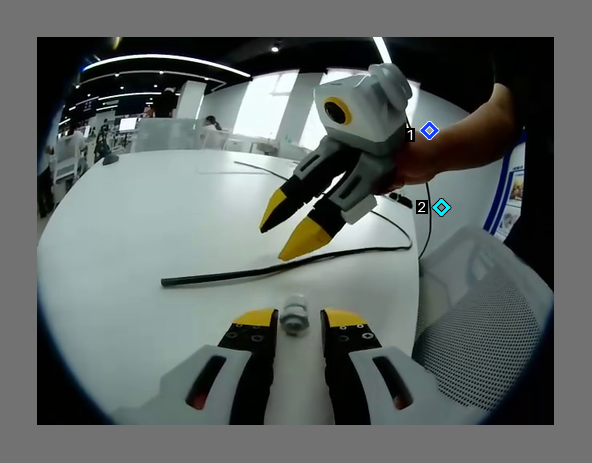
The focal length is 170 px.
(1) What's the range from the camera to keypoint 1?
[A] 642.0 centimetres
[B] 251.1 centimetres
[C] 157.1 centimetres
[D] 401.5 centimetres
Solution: C
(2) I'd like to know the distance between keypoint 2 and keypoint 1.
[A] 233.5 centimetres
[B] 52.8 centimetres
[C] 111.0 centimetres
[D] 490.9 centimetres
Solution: C
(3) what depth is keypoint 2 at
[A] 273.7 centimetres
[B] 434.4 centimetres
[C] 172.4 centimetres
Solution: C
